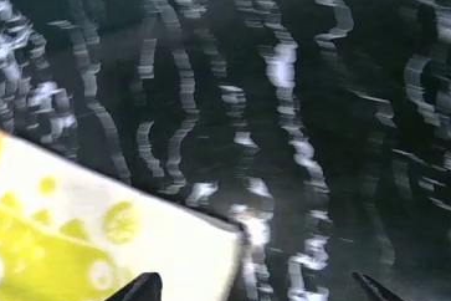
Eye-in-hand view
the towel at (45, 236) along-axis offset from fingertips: 0.156 metres.
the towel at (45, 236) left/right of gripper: Left.
